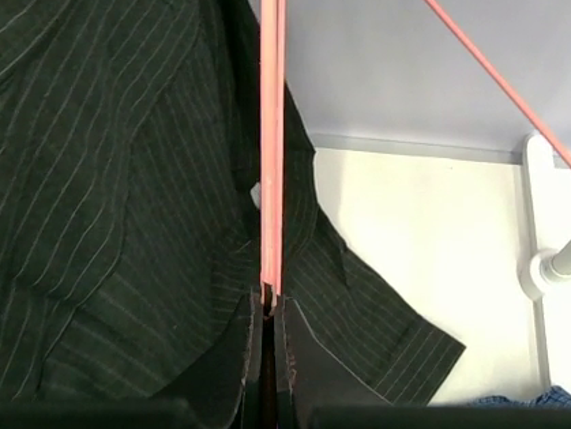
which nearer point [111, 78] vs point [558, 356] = point [111, 78]
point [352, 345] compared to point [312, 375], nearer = point [312, 375]
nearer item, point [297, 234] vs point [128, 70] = point [128, 70]
